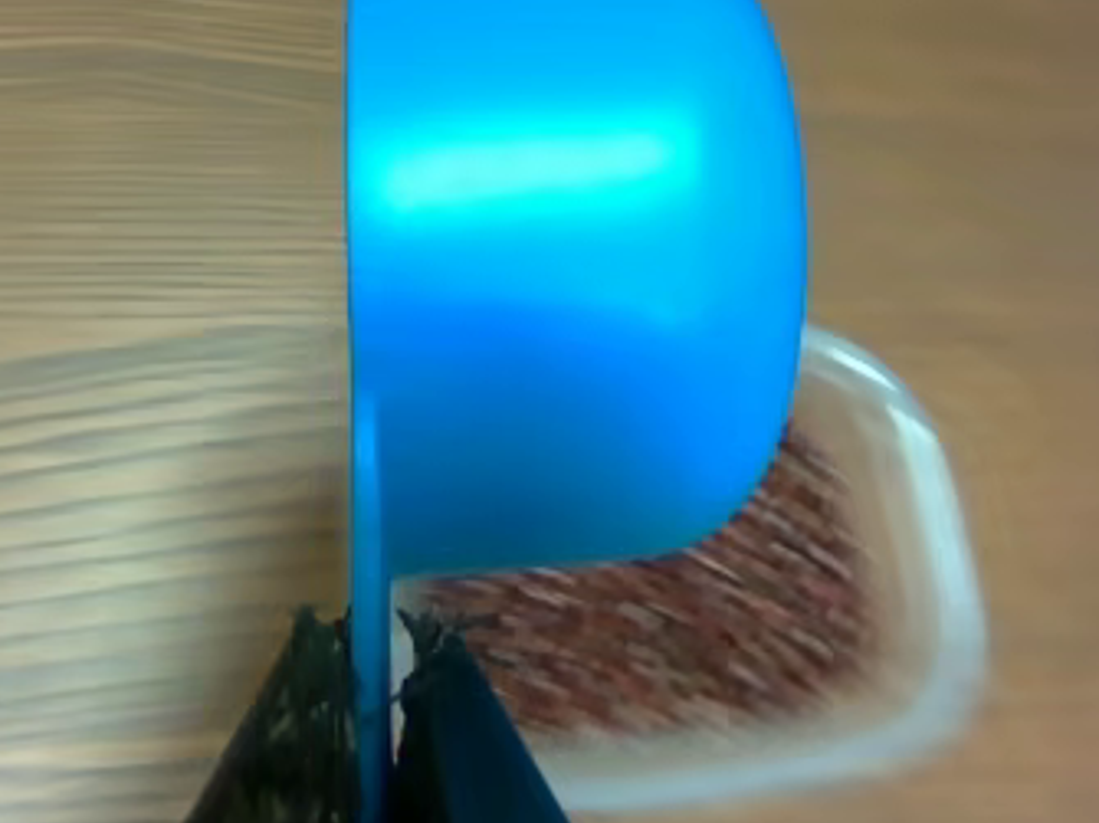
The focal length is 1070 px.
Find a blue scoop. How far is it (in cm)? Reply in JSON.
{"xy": [579, 198], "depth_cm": 10.0}
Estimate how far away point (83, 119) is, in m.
0.35
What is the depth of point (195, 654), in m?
0.30
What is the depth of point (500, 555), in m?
0.12
